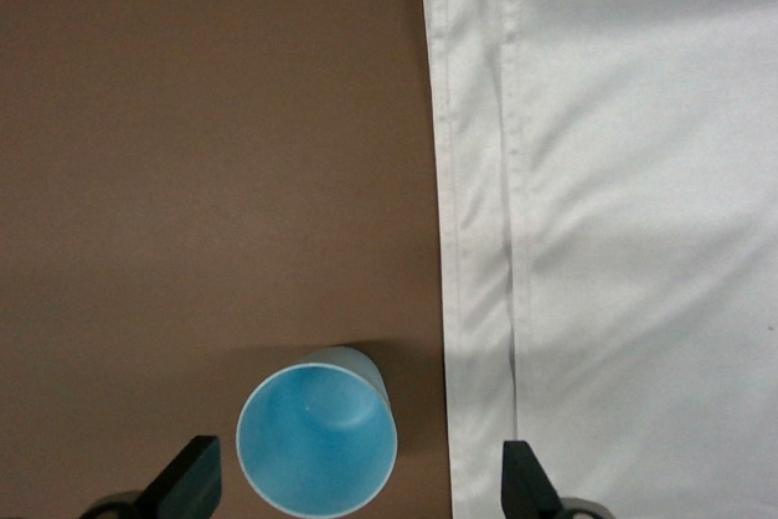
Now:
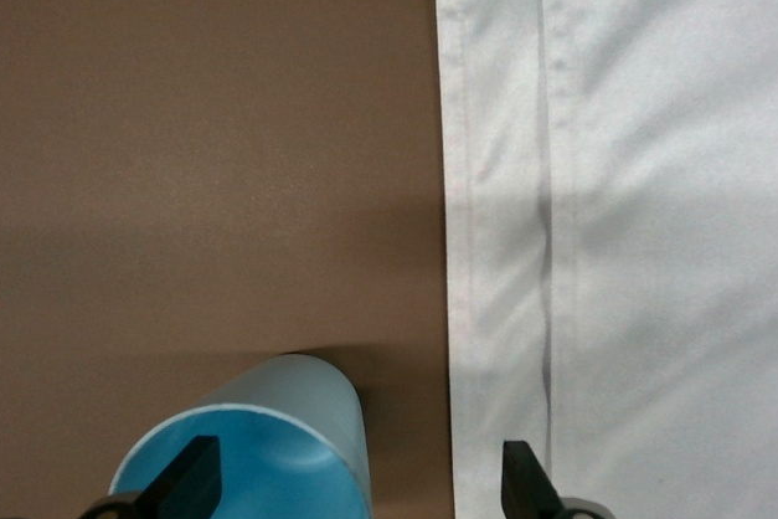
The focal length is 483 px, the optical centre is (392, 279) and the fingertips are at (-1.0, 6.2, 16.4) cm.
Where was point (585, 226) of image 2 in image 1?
[534, 257]
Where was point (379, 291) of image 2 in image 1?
[395, 302]
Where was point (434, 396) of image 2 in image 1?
[434, 376]
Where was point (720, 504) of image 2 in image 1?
[638, 453]
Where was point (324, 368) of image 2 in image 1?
[357, 356]
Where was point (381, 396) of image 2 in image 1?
[397, 374]
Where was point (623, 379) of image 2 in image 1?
[565, 363]
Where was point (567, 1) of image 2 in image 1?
[518, 111]
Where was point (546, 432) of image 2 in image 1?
[513, 401]
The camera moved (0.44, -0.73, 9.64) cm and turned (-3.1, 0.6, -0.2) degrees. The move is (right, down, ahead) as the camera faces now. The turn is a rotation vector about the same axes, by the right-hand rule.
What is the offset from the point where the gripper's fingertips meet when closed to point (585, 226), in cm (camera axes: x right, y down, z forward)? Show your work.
Same point in image 1: (534, 257)
Lens distortion: small
Without the rotation = (534, 257) rotated by (3.1, -0.6, 0.2) degrees = (529, 231)
Shift in x = 529 - 585 = -56 px
Pixels from centre = 529 - 392 = 137 px
Depth = (focal length · move right - pixels from centre · move ahead) / shift = (483 · 0.44 - 137 · 9.64) / (-56) = (212.52 - 1320.68) / (-56) = -1108.16 / (-56) = 19.8 cm
Right of the camera = (x - centre x) · depth / focal length = (585 - 392) · 19.8 / 483 = 7.9 cm
Down from the camera = (y - centre y) · depth / focal length = (226 - 279) · 19.8 / 483 = -2.2 cm
From the fingertips = (right, down, depth) - fingertips = (7.9, -2.2, 19.8) - (-1.0, 6.2, 16.4) = (8.9, -8.4, 3.4) cm
Is that point where the fingertips would close? no
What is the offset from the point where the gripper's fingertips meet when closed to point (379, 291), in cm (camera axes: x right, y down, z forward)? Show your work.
Same point in image 1: (395, 302)
Lens distortion: small
Without the rotation = (395, 302) rotated by (3.1, -0.6, 0.2) degrees = (390, 276)
Shift in y = 276 - 291 = -15 px
Pixels from centre = 276 - 279 = -3 px
Depth = (focal length · move down - pixels from centre · move ahead) / shift = (483 · (-0.73) - (-3) · 9.64) / (-15) = (-352.59 - (-28.92)) / (-15) = -323.67 / (-15) = 21.6 cm
Right of the camera = (x - centre x) · depth / focal length = (379 - 392) · 21.6 / 483 = -0.6 cm
Down from the camera = (y - centre y) · depth / focal length = (291 - 279) · 21.6 / 483 = 0.5 cm
From the fingertips = (right, down, depth) - fingertips = (-0.6, 0.5, 21.6) - (-1.0, 6.2, 16.4) = (0.4, -5.7, 5.2) cm
Is that point where the fingertips would close? no
